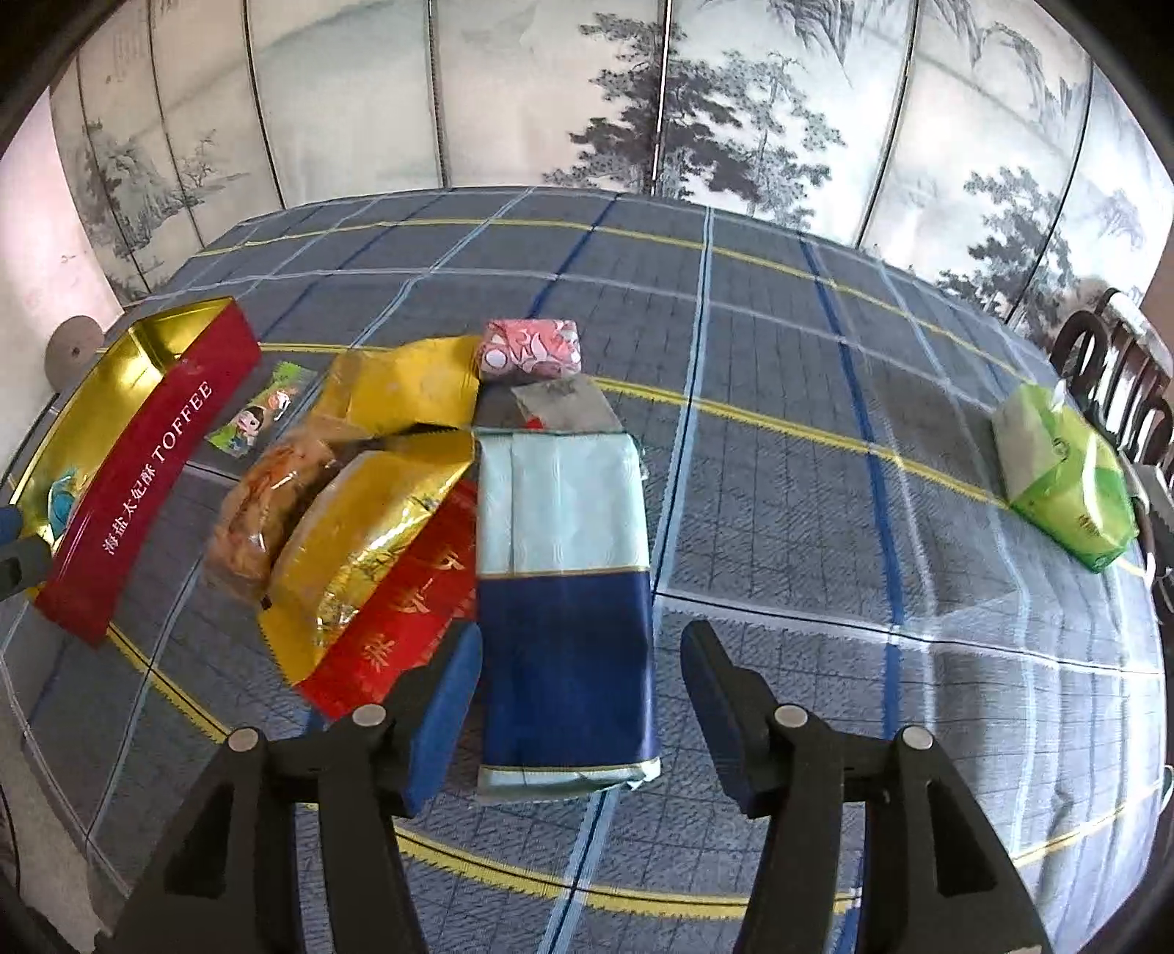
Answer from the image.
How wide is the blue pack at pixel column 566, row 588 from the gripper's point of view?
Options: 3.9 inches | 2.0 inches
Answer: 2.0 inches
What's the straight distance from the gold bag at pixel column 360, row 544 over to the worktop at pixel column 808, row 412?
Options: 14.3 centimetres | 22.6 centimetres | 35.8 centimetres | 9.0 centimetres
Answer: 22.6 centimetres
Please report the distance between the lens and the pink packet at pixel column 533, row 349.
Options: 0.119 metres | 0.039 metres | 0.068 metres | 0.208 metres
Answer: 0.208 metres
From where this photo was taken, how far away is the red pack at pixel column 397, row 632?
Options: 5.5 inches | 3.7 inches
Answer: 5.5 inches
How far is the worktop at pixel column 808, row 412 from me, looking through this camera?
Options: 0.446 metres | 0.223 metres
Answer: 0.223 metres
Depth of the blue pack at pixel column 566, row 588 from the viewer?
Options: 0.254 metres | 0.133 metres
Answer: 0.133 metres
